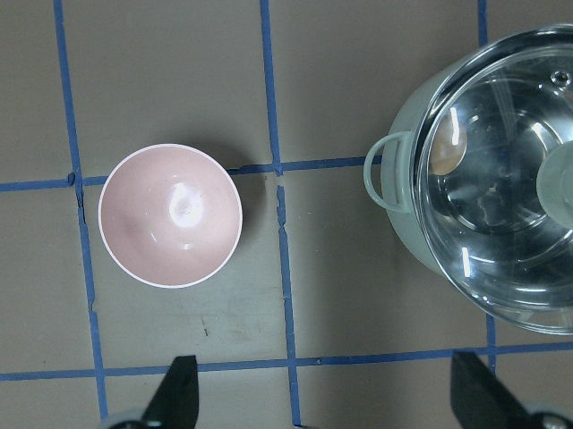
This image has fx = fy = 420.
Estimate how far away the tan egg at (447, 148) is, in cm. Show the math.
True size ≈ 5.7 cm
Edge pixels: (439, 174), (457, 121)
Apparent size = sqrt((457 - 439)^2 + (174 - 121)^2) = 56 px
Distance = focal length * true size / apparent size = 420 * 5.7 / 56 = 42.8 cm
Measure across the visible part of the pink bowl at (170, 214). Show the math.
True size ≈ 14.7 cm
Edge pixels: (170, 144), (170, 287)
Apparent size = 287 - 144 = 143 px
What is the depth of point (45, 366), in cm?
51.5
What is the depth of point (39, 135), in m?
0.490
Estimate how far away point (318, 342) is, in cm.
50.0
